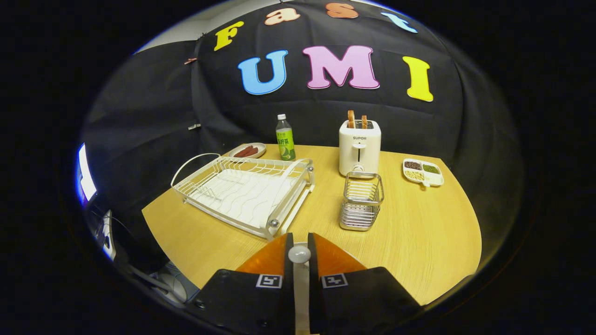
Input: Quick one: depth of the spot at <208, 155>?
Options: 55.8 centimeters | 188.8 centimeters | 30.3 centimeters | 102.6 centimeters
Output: 102.6 centimeters
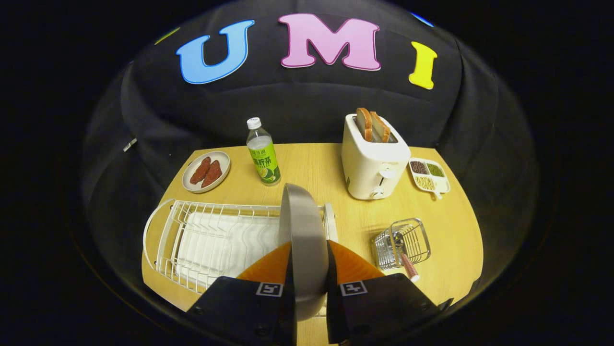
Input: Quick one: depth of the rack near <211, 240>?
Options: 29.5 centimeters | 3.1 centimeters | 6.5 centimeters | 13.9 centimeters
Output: 29.5 centimeters
